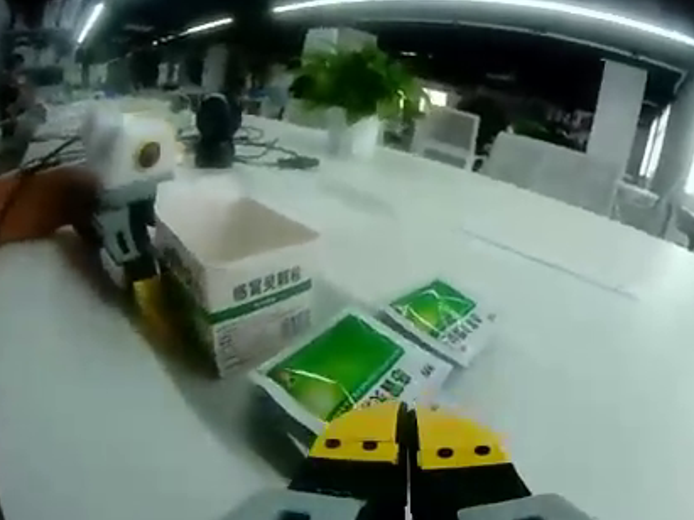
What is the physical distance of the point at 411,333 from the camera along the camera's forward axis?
21.9cm

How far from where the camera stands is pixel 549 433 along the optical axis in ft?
0.565

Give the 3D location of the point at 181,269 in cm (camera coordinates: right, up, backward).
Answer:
(-9.5, -0.7, -18.9)

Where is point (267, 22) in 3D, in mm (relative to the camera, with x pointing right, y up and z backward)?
(-1336, 3353, -4288)

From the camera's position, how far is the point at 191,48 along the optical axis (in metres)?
4.367

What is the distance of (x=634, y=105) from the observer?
294.9 cm

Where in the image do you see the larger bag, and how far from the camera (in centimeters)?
(341, 367), 16.9 centimeters

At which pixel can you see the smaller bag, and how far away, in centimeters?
(436,316), 23.4 centimeters

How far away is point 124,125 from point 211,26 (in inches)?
220.01

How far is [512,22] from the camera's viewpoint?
3.167 metres

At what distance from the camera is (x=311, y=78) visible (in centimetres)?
85.8

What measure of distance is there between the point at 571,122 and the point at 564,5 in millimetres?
1554

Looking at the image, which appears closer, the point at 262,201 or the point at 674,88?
the point at 262,201

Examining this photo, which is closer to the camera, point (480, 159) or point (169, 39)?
point (480, 159)

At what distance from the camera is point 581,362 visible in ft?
0.774

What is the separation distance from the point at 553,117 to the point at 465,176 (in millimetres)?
3725

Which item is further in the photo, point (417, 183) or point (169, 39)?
point (169, 39)

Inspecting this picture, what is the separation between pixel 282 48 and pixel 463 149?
3.390 m

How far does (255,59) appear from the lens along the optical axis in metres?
4.513
